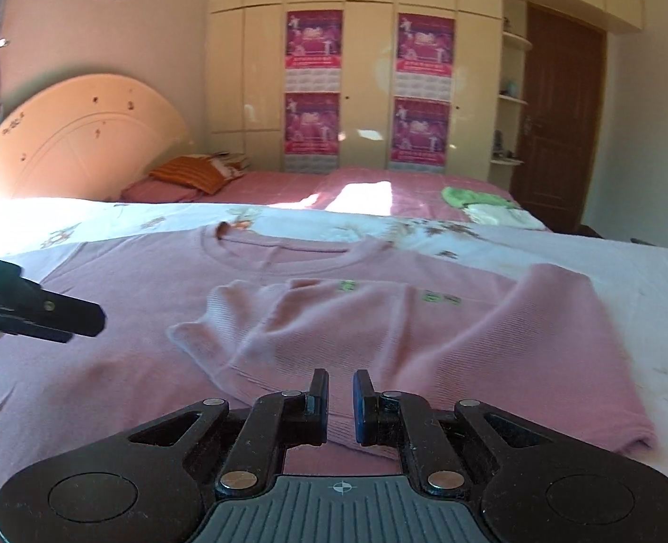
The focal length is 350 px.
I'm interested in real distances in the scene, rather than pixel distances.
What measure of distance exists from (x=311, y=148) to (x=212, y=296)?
2295mm

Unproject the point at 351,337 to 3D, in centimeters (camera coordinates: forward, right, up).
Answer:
(23.1, 1.2, -4.4)

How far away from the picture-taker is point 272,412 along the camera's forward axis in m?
0.08

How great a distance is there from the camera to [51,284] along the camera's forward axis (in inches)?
11.29

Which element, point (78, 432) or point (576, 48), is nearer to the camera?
point (78, 432)

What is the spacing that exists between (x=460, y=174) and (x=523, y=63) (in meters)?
1.19

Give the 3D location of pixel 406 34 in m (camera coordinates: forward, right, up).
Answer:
(1.930, 0.466, 1.585)

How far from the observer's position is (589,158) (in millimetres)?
2471

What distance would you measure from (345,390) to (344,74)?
7.838ft

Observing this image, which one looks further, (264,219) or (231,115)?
(231,115)

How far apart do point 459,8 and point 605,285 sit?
238.4 cm

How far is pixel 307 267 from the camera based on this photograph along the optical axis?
1.045 ft

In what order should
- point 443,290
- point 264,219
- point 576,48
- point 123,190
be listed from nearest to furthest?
point 443,290 < point 264,219 < point 123,190 < point 576,48

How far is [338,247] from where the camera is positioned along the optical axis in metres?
0.35

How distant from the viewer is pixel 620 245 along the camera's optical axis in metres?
0.39

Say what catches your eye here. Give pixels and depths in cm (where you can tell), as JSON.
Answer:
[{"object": "floral white bedsheet", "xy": [649, 296]}, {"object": "pink cover", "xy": [389, 192], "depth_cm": 147.7}]

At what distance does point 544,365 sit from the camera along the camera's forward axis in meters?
0.20

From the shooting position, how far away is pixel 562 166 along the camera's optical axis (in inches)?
100.42
